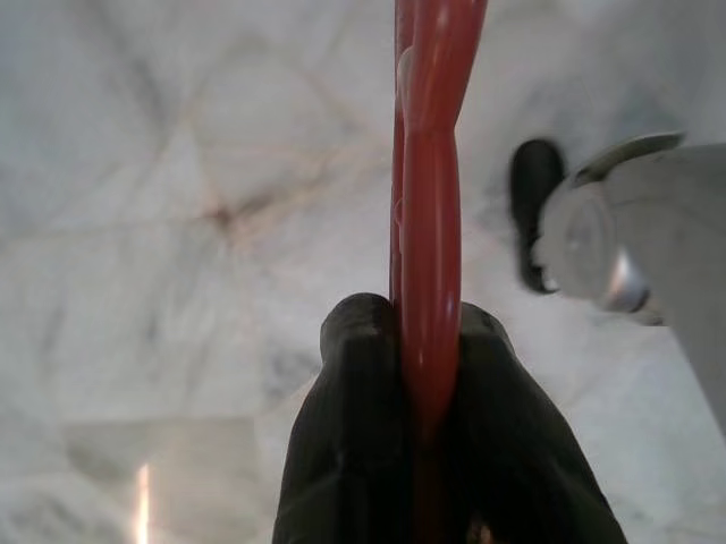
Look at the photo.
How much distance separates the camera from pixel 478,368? 64 millimetres
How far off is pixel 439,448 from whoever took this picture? 63 millimetres
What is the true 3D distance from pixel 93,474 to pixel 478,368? 1007 millimetres
